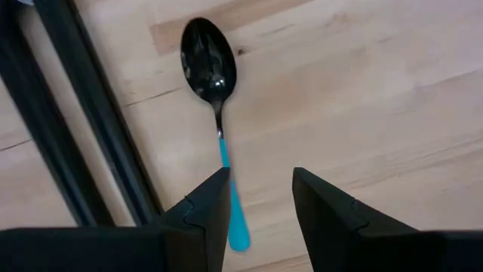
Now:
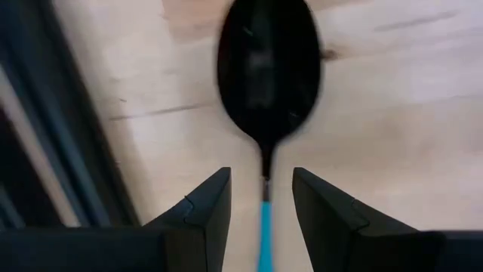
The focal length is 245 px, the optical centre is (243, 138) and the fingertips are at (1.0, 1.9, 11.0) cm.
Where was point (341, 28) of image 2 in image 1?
[244, 37]
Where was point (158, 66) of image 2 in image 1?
[151, 69]
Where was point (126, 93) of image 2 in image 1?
[135, 88]
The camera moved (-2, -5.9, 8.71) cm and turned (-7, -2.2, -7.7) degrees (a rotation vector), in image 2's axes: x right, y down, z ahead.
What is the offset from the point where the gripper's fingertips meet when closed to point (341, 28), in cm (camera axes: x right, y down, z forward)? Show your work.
Same point in image 1: (244, 37)
Lens distortion: small
With the camera's turn undone = (244, 37) rotated by (7, 2.2, 7.7) degrees = (270, 2)
Parallax in x = 270 - 341 = -71 px
Pixels from centre = 270 - 243 = 27 px
Depth = (focal length * move right - pixels from centre * move ahead) / parallax = (245 * (-2) - 27 * 8.71) / (-71) = (-490 - 235.17) / (-71) = -725.17 / (-71) = 10.2 cm
Right of the camera = (x - centre x) * depth / focal length = (341 - 243) * 10.2 / 245 = 4.1 cm
Down from the camera = (y - centre y) * depth / focal length = (28 - 138) * 10.2 / 245 = -4.6 cm
Offset = (right, down, depth) - fingertips = (4.1, -4.6, 10.2) - (1.0, 1.9, 11.0) = (3.1, -6.5, -0.8) cm
Would closing now pinch that exact spot? no
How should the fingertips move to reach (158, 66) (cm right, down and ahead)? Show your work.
Same point in image 1: (151, 69)
Lens distortion: small
With the camera's turn undone = (151, 69) rotated by (7, 2.2, 7.7) degrees = (170, 25)
Parallax in y = 25 - 66 = -41 px
Pixels from centre = 25 - 138 = -113 px
Depth = (focal length * move down - pixels from centre * move ahead) / parallax = (245 * (-5.9) - (-113) * 8.71) / (-41) = (-1445.5 - (-984.23)) / (-41) = -461.27 / (-41) = 11.3 cm
Right of the camera = (x - centre x) * depth / focal length = (158 - 243) * 11.3 / 245 = -3.9 cm
Down from the camera = (y - centre y) * depth / focal length = (66 - 138) * 11.3 / 245 = -3.3 cm
Offset = (right, down, depth) - fingertips = (-3.9, -3.3, 11.3) - (1.0, 1.9, 11.0) = (-4.9, -5.2, 0.3) cm
Would closing now pinch that exact spot? no
